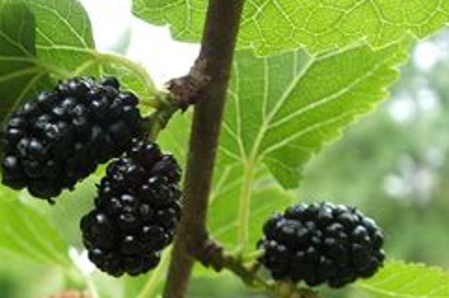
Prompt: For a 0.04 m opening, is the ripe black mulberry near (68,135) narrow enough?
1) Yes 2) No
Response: 1)

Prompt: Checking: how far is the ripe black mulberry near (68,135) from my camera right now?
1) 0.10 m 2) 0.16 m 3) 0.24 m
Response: 3)

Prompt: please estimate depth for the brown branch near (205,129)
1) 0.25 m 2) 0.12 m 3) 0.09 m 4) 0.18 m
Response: 1)

